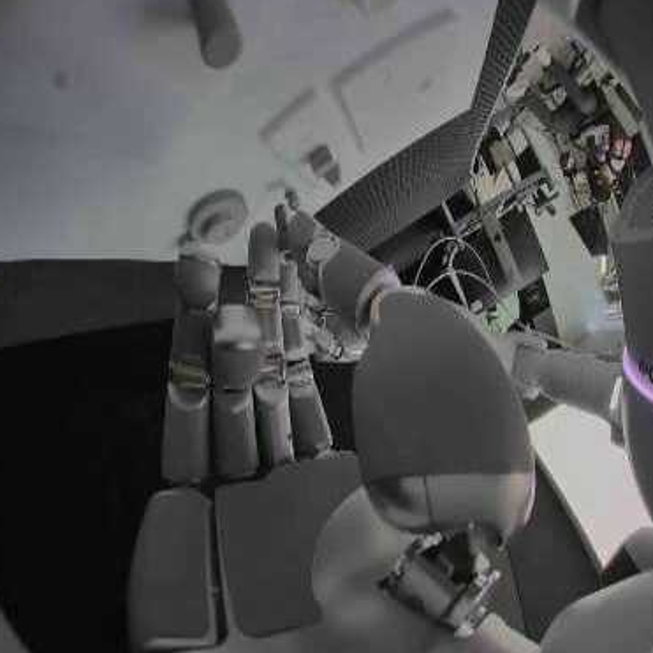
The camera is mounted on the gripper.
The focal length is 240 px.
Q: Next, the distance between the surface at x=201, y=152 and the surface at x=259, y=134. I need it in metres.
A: Approx. 0.047 m
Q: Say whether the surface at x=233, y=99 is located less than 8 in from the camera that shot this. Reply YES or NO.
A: YES
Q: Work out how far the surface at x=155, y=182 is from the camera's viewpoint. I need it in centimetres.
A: Approx. 14.1 cm
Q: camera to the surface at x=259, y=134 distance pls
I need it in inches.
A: Approx. 6.3 in
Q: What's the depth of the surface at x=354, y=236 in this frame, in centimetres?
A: Approx. 55.1 cm
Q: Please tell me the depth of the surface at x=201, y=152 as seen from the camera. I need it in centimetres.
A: Approx. 14.5 cm
